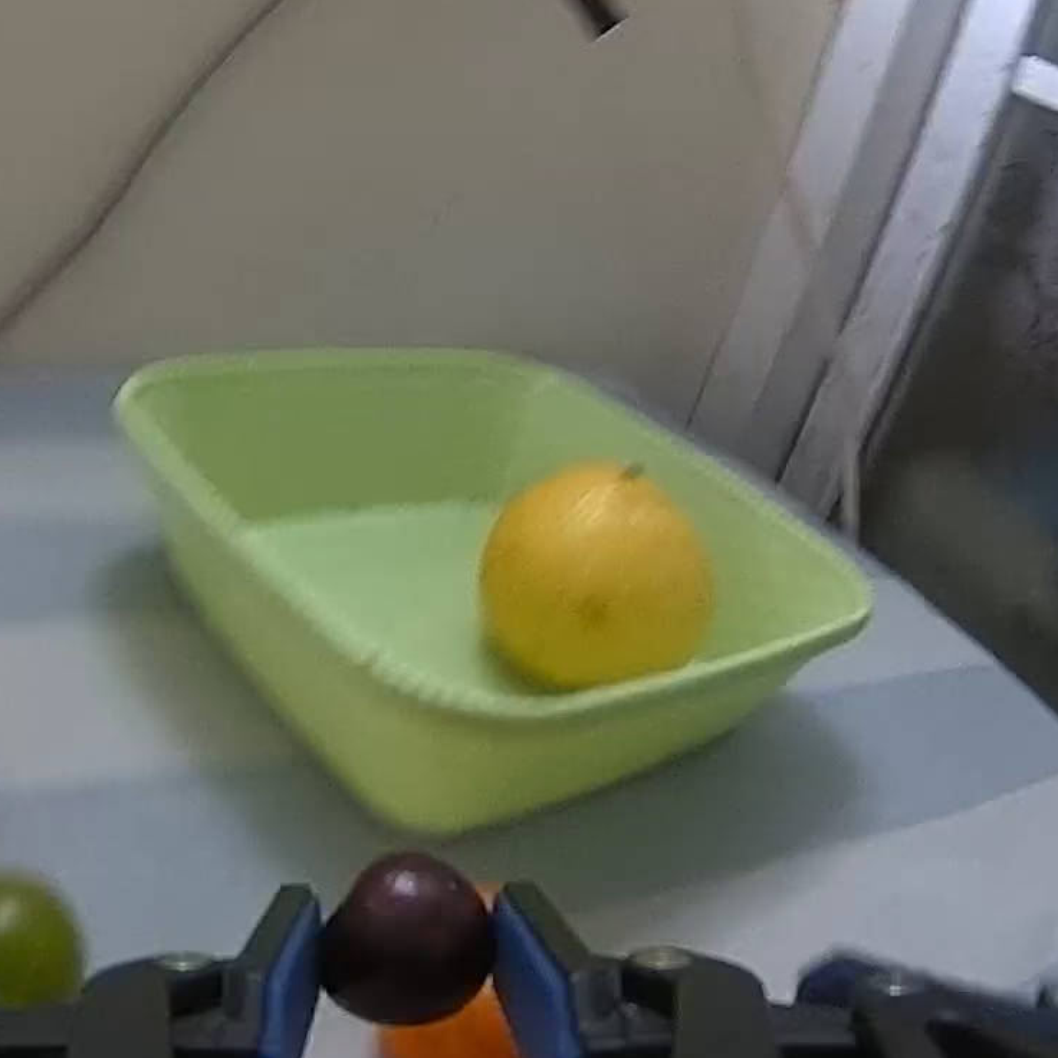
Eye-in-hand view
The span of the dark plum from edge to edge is 2.2 cm.
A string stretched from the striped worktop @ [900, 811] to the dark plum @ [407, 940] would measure 20.9 cm.
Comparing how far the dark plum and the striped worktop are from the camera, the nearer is the dark plum.
